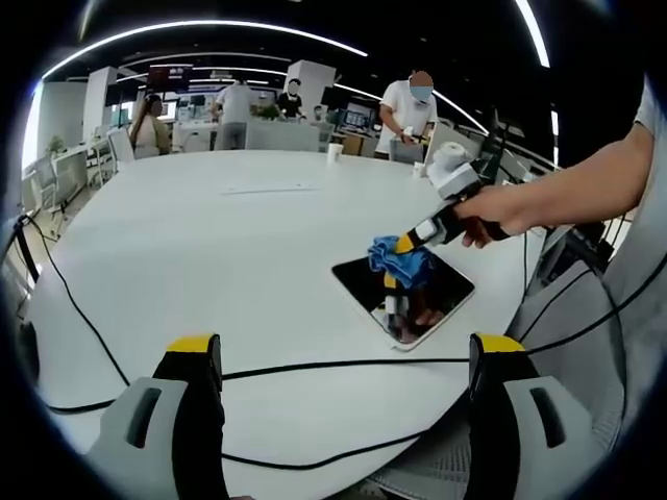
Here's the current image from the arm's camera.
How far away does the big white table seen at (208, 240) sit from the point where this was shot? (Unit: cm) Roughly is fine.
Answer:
About 33 cm.
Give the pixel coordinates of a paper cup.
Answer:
(338, 154)
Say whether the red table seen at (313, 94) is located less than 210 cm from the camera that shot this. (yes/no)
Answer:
I don't see the red table anywhere in the frame.
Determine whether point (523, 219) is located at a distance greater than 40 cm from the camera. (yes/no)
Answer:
No.
